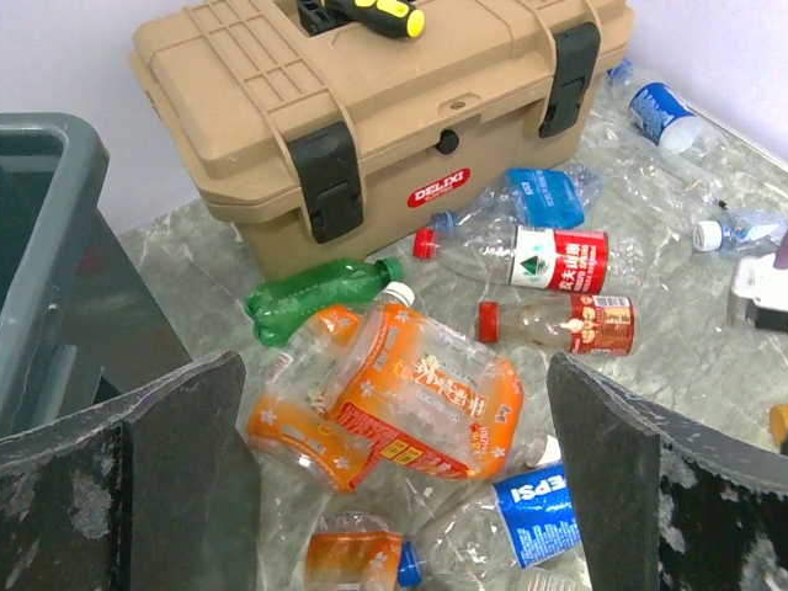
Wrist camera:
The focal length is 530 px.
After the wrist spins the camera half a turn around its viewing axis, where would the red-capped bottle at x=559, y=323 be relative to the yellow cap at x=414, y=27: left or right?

left

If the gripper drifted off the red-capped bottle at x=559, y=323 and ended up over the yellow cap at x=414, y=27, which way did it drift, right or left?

left

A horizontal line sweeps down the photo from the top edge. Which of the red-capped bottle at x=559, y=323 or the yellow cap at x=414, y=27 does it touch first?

the yellow cap

